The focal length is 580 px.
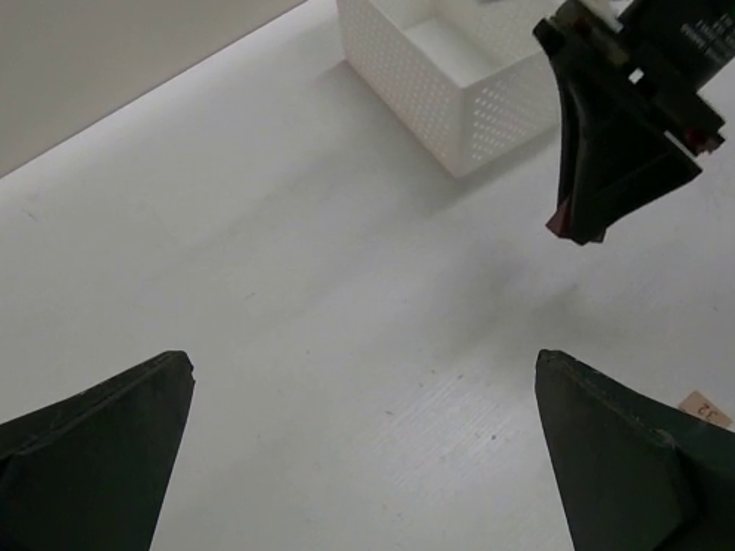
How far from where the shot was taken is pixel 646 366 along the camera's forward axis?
40.2cm

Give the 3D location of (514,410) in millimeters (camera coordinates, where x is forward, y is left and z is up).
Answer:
(394, -101, -93)

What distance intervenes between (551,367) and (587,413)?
0.03m

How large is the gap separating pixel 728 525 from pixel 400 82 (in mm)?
484

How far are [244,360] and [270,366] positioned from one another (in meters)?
0.02

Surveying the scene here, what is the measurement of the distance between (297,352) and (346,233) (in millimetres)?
111

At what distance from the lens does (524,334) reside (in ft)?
1.39

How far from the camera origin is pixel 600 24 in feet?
0.91

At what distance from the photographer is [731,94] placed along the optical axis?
52.6 cm

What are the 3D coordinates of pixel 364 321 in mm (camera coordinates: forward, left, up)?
(442, 2, -35)

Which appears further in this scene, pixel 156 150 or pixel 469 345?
pixel 156 150

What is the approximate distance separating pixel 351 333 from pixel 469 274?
10.4 centimetres

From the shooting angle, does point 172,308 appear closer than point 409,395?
No

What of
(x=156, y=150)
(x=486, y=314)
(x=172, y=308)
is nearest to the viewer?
(x=486, y=314)

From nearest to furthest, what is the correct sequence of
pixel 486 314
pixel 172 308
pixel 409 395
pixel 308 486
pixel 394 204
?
1. pixel 308 486
2. pixel 409 395
3. pixel 486 314
4. pixel 172 308
5. pixel 394 204

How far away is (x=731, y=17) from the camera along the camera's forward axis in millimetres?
267

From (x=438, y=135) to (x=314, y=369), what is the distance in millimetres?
219

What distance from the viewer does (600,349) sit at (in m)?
0.41

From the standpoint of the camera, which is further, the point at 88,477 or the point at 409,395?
the point at 409,395

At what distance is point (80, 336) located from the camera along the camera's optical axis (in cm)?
45.8

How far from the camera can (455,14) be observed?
0.59 meters

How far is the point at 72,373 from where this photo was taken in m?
0.44

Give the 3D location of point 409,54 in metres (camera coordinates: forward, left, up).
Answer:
(0.464, -0.033, 0.174)
